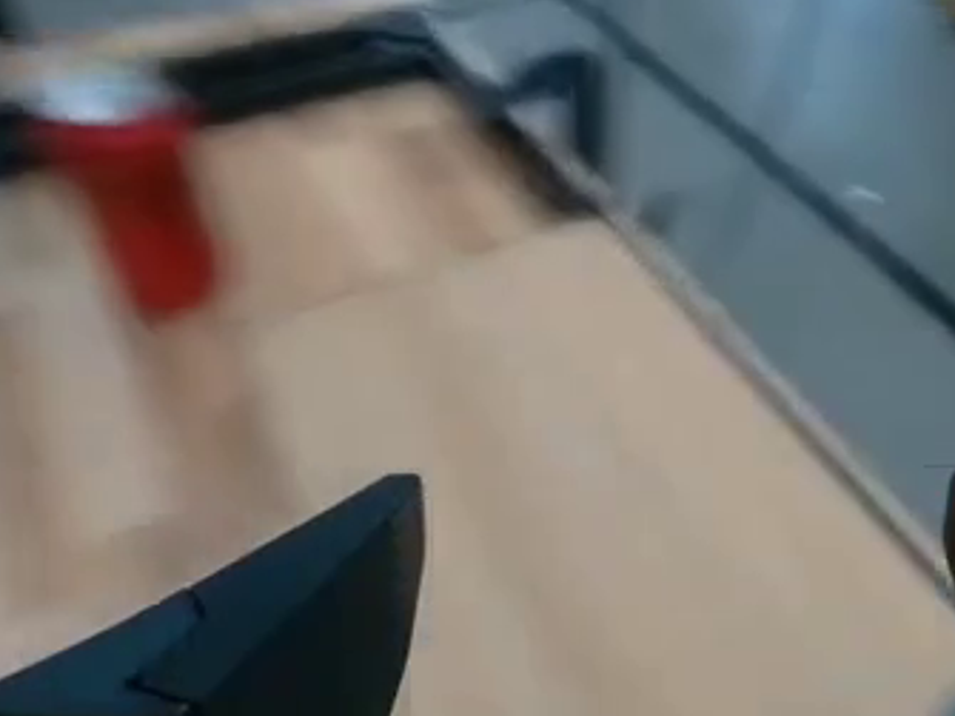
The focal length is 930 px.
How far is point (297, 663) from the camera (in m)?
0.07
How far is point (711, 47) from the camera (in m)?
2.56
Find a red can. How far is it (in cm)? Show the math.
Position in the image: (112, 129)
Endpoints: (81, 69), (210, 292)
Span in the image = √((210 − 81)² + (292 − 69)²) = 258 px
Actual span ≈ 12.4 cm
Depth = focal length × actual span / span in the image = 930 × 12.4 / 258 = 44.7 cm
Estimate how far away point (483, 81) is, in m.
0.67
